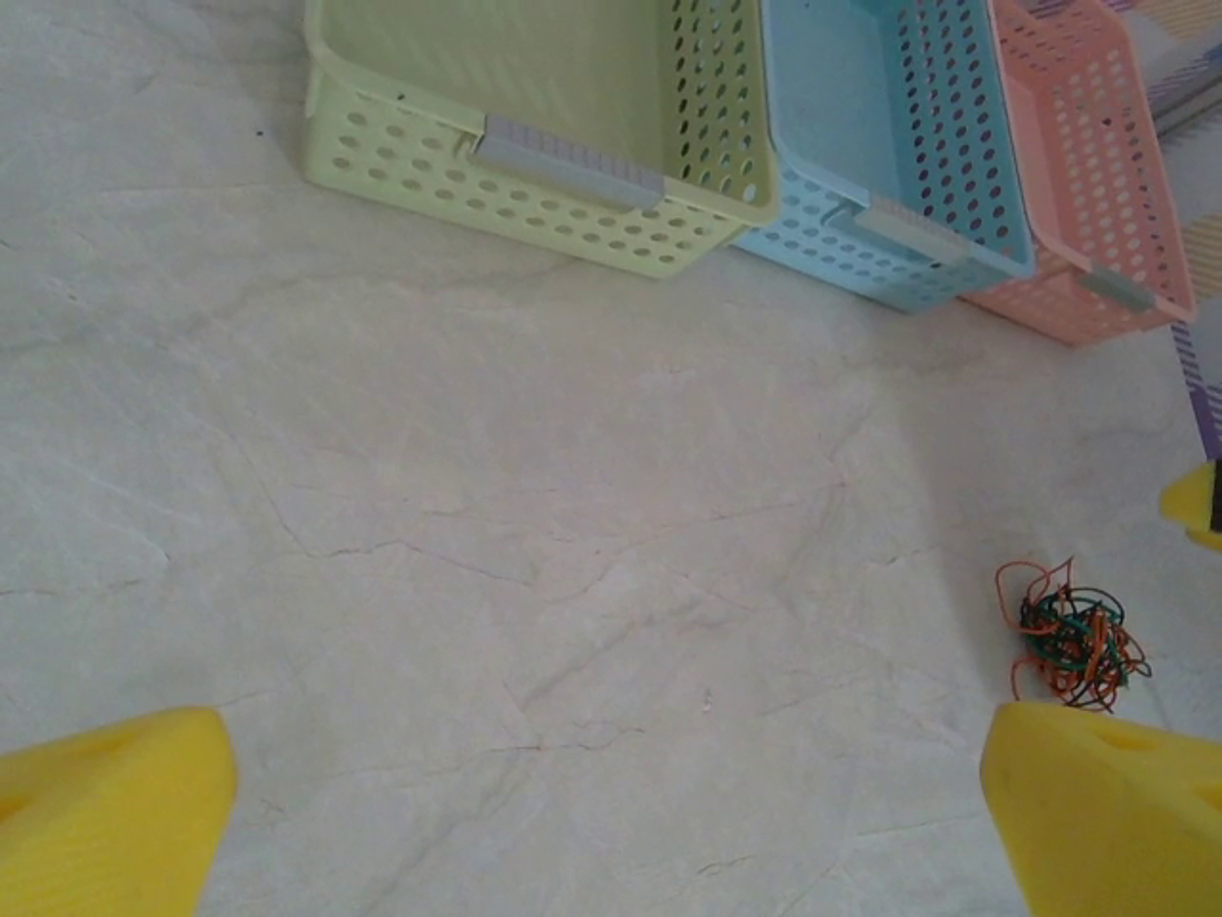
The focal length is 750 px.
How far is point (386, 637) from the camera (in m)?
0.291
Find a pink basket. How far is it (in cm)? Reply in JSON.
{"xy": [1100, 211], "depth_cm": 62.1}
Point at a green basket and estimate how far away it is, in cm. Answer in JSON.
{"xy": [587, 128], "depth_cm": 40.8}
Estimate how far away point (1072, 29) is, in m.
0.633
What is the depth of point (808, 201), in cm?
38.6
